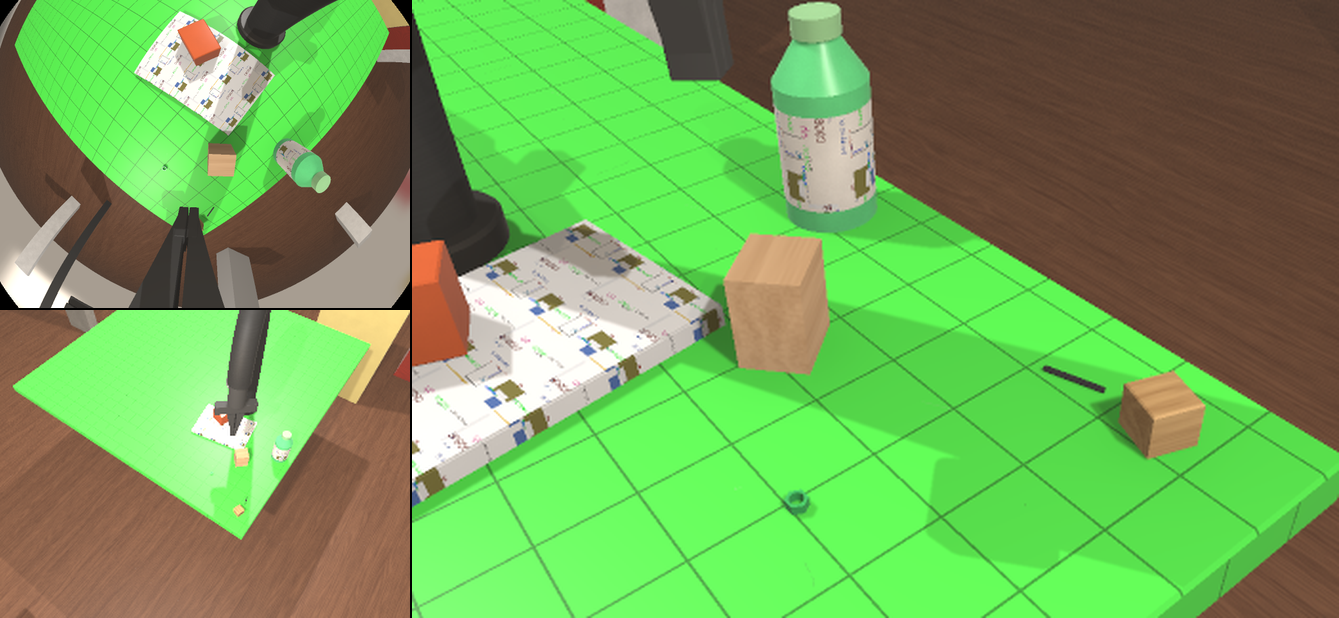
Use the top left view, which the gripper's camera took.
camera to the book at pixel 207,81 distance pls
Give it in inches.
9.0 in
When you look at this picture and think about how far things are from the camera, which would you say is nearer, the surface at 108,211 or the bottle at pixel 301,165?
the bottle at pixel 301,165
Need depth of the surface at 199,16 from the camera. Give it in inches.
7.5 in
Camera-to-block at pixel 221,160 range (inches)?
9.2 in
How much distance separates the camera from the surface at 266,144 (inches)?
11.1 in
